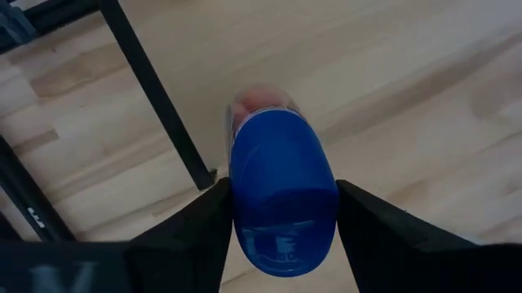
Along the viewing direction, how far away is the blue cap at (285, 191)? 88 mm.
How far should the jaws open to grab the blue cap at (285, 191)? 37 mm.
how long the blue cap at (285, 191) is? 69 mm.
